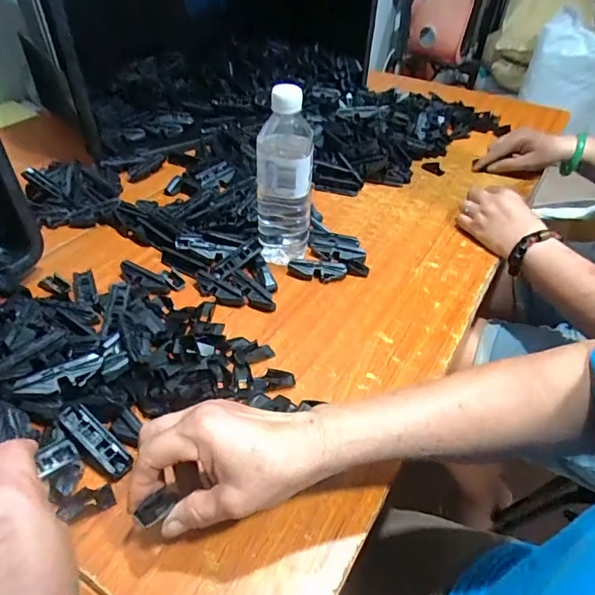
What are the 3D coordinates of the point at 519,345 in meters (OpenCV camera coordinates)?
(0.297, 0.064, 0.609)

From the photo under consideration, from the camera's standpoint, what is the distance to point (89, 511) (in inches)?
14.03

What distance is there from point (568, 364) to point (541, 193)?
0.760 metres

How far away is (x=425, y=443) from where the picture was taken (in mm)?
315

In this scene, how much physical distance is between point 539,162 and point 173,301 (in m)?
0.669

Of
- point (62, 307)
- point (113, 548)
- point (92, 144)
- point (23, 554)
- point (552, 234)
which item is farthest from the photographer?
point (92, 144)

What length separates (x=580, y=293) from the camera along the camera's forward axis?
0.520 meters

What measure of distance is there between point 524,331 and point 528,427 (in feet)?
1.231

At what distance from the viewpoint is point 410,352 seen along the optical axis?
0.493 m

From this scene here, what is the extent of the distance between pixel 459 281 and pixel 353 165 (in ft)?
0.934

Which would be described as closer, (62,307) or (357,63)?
(62,307)

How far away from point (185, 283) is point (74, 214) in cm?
22.1

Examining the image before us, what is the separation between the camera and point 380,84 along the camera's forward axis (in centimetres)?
119.2

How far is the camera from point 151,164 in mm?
783

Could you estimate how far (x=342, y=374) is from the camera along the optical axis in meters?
0.469

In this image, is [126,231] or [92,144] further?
[92,144]

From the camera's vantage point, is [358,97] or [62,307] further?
[358,97]

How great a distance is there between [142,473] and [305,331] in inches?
10.04

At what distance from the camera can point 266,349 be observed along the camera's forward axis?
48.5 cm

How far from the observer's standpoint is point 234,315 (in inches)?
20.68

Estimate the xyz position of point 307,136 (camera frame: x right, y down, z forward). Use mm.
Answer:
(12, -189, 536)

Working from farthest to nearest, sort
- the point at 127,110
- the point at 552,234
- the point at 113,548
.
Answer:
1. the point at 127,110
2. the point at 552,234
3. the point at 113,548

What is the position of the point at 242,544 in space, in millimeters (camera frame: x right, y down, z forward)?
(-42, 187, 345)
